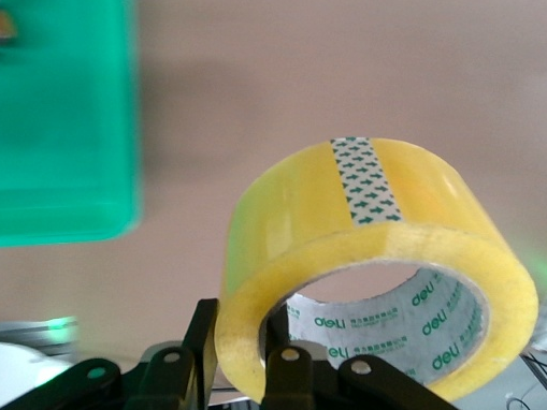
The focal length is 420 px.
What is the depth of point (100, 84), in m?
0.361
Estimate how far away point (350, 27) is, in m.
0.395
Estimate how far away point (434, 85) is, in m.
0.456
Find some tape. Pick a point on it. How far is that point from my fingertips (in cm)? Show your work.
Where the fingertips would meet: pixel (242, 322), depth ≈ 16.4 cm
Tape: pixel (349, 203), depth ≈ 12.0 cm
Forward = object depth - fingertip depth = 12.0 - 16.4 = -4.4 cm
Right of the fingertips ≈ 3.4 cm
Down from the fingertips ≈ -5.1 cm
Total distance = √(forward² + right² + down²) = √((-4.4)² + 3.4² + (-5.1)²) = 7.5 cm
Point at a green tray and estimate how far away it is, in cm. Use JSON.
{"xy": [30, 158], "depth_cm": 38.6}
